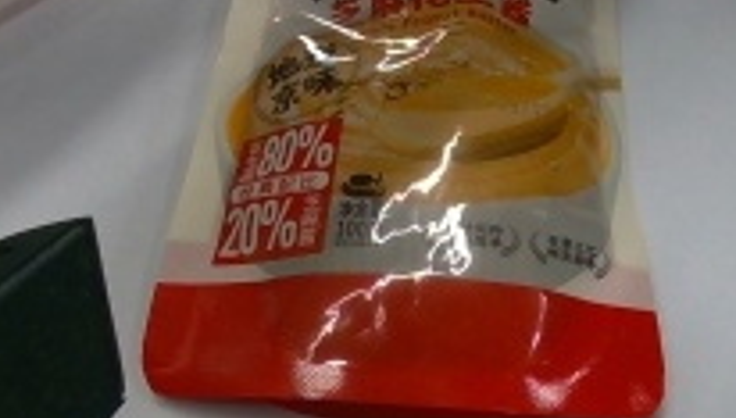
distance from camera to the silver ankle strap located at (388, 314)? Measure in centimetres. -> silver ankle strap not found
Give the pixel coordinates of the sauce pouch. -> (405, 162)
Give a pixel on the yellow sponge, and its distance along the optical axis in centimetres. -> no yellow sponge in view
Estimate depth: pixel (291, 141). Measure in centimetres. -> 15.0 centimeters
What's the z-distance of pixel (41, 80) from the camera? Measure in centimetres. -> 18.7 centimeters
